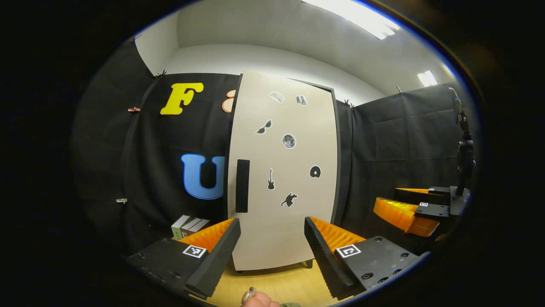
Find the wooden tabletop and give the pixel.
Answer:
[276,283]

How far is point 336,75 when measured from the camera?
1.587 m

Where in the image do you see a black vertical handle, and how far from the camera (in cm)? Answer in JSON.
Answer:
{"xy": [242, 185], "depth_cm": 37.6}

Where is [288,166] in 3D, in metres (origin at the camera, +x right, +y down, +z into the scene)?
(0.055, 0.036, 0.412)

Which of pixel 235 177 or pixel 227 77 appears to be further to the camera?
pixel 227 77

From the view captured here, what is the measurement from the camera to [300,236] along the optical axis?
1.302ft

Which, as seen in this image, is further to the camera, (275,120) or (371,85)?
(371,85)

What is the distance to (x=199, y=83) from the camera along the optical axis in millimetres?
813

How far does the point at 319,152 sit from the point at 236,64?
133.1 cm

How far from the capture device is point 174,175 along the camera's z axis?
703mm

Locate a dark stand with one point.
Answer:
[464, 170]

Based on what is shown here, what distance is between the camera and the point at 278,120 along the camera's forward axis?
42.3 cm

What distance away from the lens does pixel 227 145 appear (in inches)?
15.60

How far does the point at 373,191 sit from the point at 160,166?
1.582 m

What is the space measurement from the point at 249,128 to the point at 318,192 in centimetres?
32.0

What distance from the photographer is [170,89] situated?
0.715 m

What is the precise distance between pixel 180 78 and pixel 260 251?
1.360m

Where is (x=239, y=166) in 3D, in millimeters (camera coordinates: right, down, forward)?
(-91, 34, 385)

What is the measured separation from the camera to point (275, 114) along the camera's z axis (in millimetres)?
424

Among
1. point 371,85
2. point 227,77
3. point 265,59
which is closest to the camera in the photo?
point 227,77
